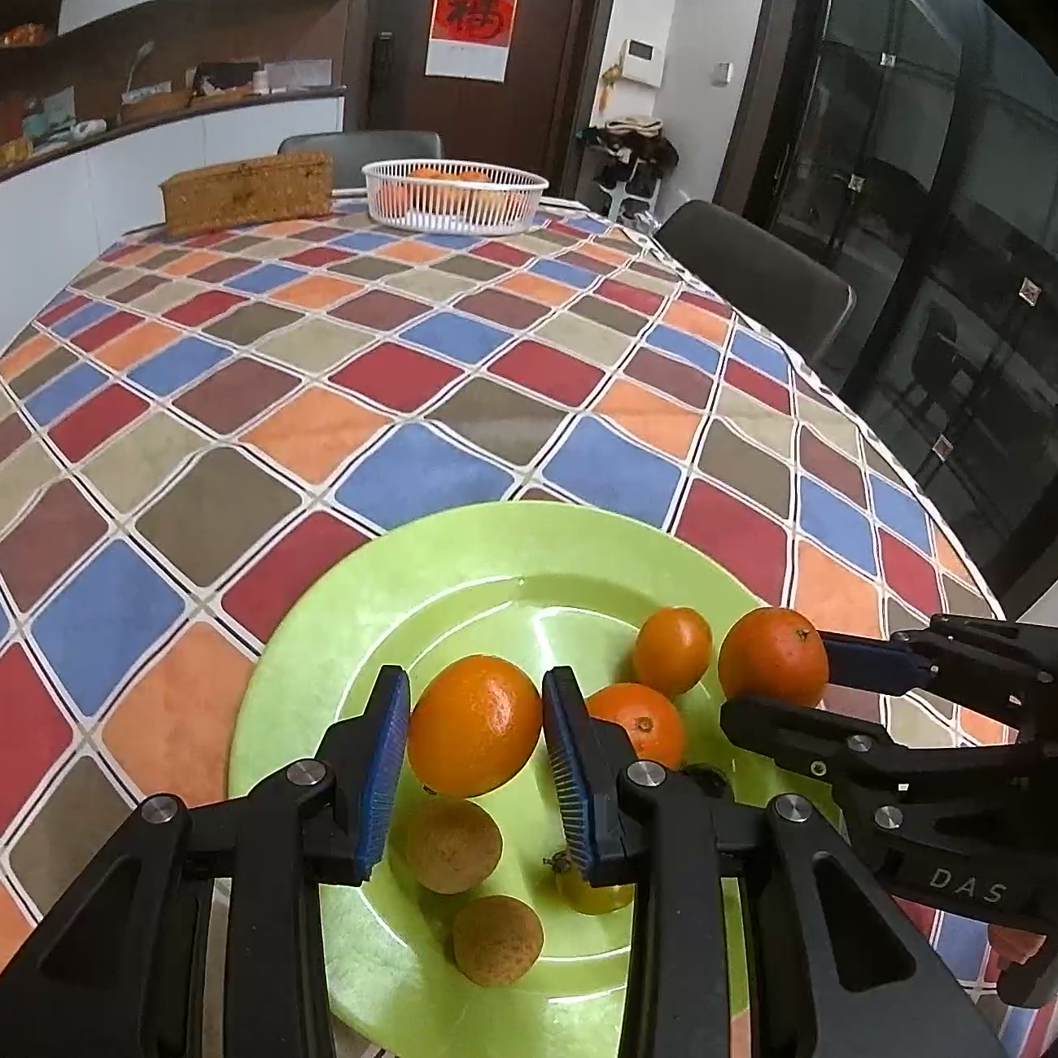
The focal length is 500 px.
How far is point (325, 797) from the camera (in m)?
0.073
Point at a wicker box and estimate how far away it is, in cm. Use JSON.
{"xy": [284, 185], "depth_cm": 52.2}
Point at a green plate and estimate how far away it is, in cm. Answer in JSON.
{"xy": [542, 585], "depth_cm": 19.9}
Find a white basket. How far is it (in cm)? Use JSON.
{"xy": [420, 203], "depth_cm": 53.8}
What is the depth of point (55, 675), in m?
0.152
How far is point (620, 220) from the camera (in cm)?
157.6
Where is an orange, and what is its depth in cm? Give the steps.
Pixel: (474, 725)
Edge pixels: (418, 700), (529, 755)
Size in pixels = sqrt((529 - 418)^2 + (755 - 700)^2) = 124 px
True size ≈ 3.0 cm
Distance = focal length * true size / size in pixels = 500 * 3.0 / 124 = 12.1 cm
